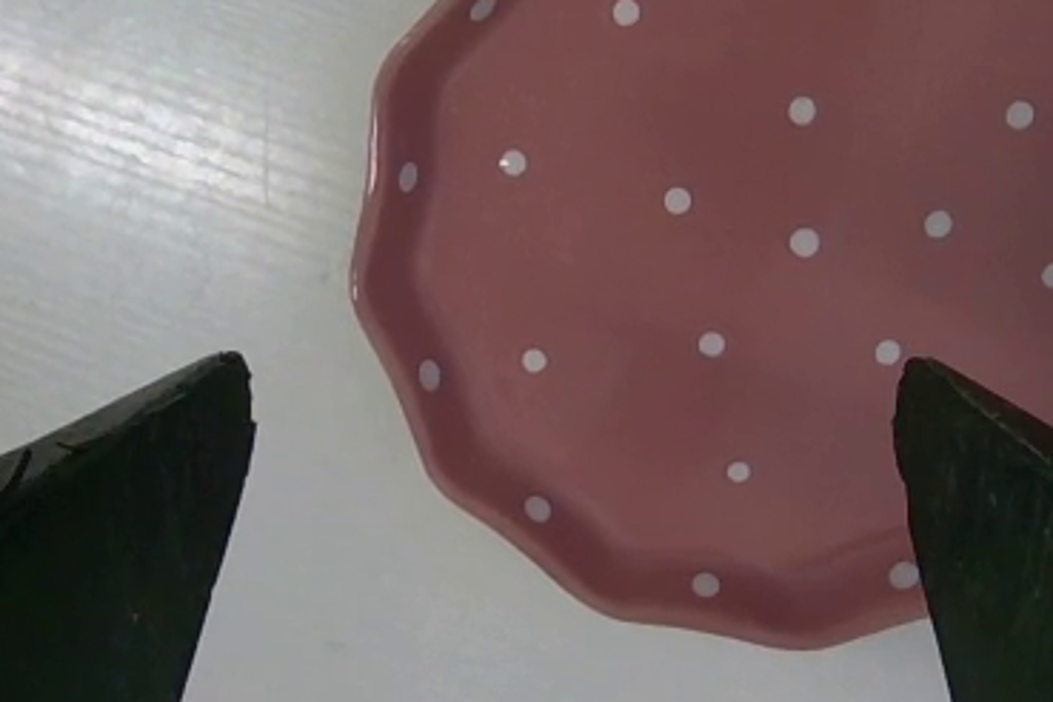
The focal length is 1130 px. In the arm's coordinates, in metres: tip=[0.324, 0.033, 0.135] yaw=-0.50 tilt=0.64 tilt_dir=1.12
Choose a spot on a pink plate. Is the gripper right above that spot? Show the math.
Pink plate: pixel (803, 92)
Spot straight below the gripper: (607, 204)
Error right in the image ~ 0.044 m
Error up in the image ~ 0.026 m
Image right, in the arm's axes = (cos(yaw), sin(yaw)) = (cos(-0.50), sin(-0.50)) = (0.878, -0.479)
Image up, in the arm's axes = (-sin(yaw), cos(yaw)) = (0.479, 0.878)
Move = error right * image right + error up * image up = 0.044 * (0.878, -0.479) + 0.026 * (0.479, 0.878) = (0.051, 0.002) m
Target = tip + move = (0.324, 0.033) + (0.051, 0.002) = (0.375, 0.035) m
Length of the move = sqrt(0.051**2 + 0.002**2) = 0.051 m
Lined up (within 0.02 m)? 0.051 >= 0.02, so no
